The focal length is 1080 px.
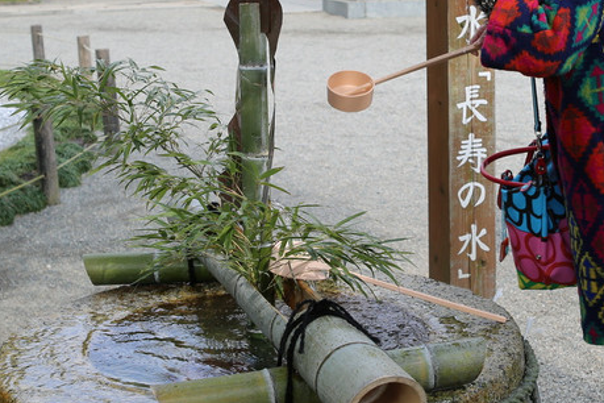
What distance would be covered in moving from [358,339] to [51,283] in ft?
11.8

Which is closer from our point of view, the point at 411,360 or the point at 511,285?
the point at 411,360

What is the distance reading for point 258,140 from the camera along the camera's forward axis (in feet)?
7.58

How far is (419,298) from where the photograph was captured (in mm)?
2479

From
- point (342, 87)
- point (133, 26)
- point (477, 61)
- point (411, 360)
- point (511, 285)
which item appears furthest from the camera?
point (133, 26)

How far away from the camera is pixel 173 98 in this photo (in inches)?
94.5

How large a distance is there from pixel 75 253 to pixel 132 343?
11.2 ft

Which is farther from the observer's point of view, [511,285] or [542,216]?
[511,285]

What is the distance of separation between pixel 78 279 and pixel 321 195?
161 cm

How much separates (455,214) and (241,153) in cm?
118

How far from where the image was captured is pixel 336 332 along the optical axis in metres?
1.74

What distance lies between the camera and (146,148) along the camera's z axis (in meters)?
2.36

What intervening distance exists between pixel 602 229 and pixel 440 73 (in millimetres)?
1203

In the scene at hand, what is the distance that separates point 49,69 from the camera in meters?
2.39

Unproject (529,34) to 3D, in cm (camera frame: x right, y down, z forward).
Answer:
(42, -31, 197)

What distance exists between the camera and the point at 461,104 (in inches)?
129

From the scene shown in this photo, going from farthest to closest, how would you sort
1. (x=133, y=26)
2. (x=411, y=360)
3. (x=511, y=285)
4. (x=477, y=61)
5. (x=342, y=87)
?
(x=133, y=26) → (x=511, y=285) → (x=477, y=61) → (x=342, y=87) → (x=411, y=360)

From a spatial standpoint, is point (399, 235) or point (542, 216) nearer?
point (542, 216)

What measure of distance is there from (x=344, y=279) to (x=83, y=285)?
10.1 ft

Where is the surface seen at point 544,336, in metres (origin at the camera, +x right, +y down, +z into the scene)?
(0.95, 0.53, 4.23)

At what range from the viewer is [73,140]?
7.89m

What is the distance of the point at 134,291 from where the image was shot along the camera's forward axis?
257cm

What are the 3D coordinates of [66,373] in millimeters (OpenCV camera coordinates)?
(-432, 315, 2080)
